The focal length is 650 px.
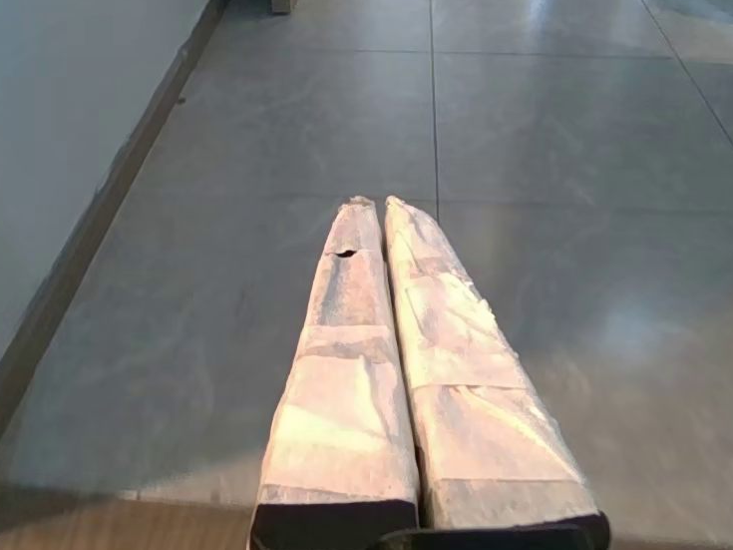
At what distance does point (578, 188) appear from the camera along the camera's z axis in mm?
1293

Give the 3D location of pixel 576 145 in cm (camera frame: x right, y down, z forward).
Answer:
(44.2, -27.6, 140.1)

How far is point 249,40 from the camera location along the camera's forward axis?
1745 mm

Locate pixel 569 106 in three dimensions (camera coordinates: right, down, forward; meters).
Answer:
(0.463, -0.389, 1.514)

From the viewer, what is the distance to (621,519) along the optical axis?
818 millimetres

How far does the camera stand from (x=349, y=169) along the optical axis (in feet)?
4.350

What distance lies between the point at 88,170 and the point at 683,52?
149.6cm

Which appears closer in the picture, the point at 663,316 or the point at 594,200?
the point at 663,316

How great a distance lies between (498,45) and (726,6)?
29.01 inches

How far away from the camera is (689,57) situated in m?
1.695

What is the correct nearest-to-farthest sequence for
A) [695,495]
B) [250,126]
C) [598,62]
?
[695,495] < [250,126] < [598,62]

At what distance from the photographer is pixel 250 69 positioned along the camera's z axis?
162.3cm

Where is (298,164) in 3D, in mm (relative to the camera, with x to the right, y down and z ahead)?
(-146, -230, 1335)

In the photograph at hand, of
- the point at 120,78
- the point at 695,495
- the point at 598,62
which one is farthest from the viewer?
the point at 598,62

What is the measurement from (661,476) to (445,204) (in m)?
0.595

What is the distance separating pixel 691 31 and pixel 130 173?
1.531m

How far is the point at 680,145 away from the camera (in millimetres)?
1405

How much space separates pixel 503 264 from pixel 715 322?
0.336 metres

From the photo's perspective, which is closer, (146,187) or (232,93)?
(146,187)

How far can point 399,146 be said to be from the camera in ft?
4.552

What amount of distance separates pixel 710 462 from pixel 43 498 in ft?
2.846

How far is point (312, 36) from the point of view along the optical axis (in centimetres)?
176.6
